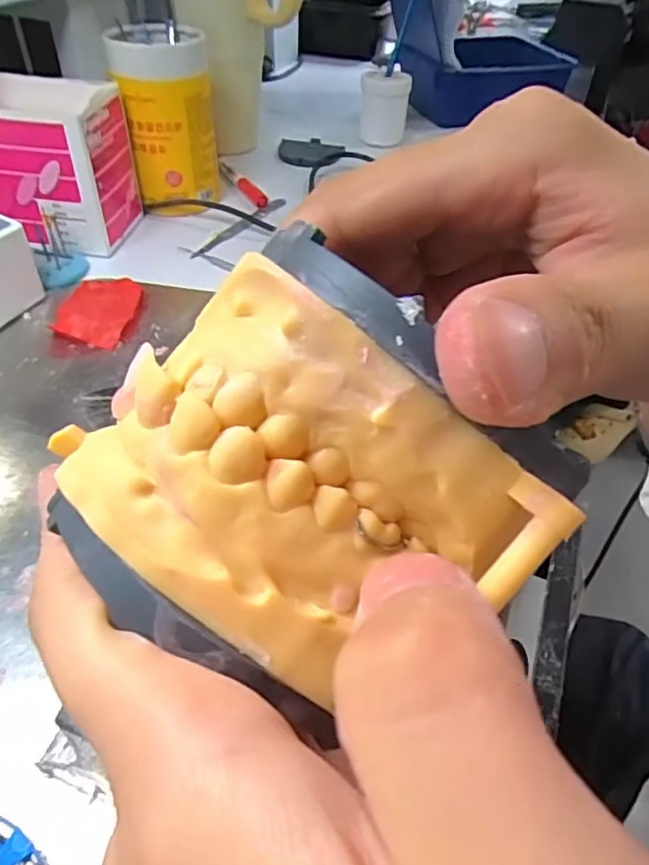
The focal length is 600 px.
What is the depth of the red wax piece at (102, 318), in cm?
43.0
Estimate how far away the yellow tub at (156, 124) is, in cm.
52.7
